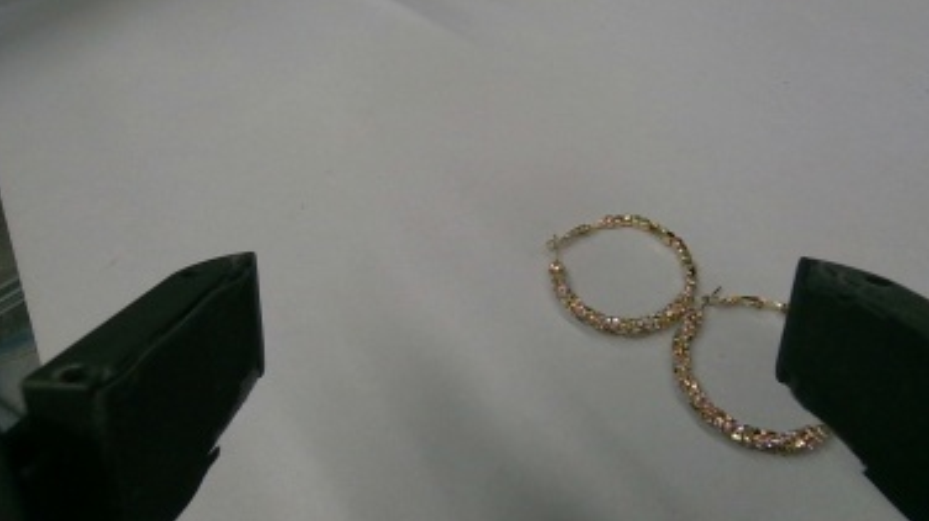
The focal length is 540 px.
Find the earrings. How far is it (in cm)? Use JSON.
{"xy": [623, 275], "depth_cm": 16.3}
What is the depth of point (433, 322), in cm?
16.5
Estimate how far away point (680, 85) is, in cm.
21.0
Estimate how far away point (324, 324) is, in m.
0.17
